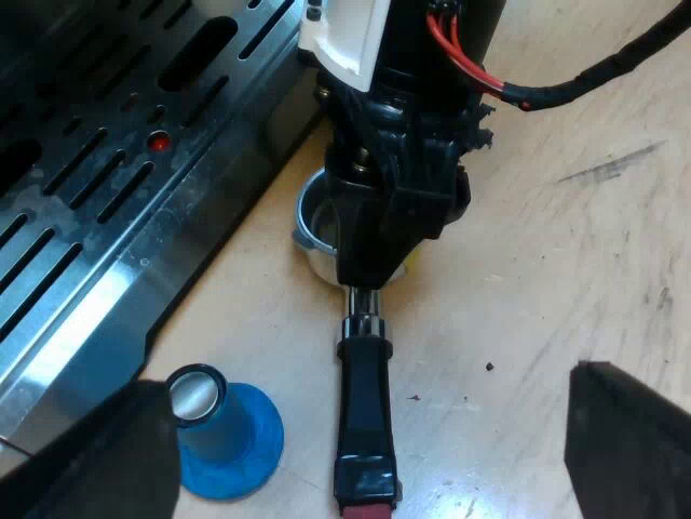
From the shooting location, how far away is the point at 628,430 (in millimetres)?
95

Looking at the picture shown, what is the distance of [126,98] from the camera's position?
32.0 cm

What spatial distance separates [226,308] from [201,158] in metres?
0.075

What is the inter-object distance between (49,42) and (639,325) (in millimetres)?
327

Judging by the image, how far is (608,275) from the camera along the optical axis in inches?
12.99

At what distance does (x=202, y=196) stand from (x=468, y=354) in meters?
0.144

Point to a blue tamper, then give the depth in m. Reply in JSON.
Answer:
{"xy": [232, 431], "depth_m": 0.253}

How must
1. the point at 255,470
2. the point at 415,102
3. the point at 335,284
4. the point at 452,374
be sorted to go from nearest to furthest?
the point at 415,102 → the point at 255,470 → the point at 452,374 → the point at 335,284

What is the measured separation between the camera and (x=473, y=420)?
298 millimetres

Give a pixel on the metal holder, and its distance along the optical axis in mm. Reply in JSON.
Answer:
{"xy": [313, 223], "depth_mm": 318}

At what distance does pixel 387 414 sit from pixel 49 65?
240 millimetres

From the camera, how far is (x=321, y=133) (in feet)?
1.242

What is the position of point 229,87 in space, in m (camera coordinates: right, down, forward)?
(-0.061, -0.092, 0.321)

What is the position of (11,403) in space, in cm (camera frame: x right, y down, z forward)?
(-13.0, 4.8, 25.0)

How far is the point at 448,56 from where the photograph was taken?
20.9cm

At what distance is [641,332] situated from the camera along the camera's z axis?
0.315 m

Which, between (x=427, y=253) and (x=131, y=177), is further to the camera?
(x=427, y=253)

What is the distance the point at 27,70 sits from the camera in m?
0.330

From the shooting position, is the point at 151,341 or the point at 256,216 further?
the point at 256,216
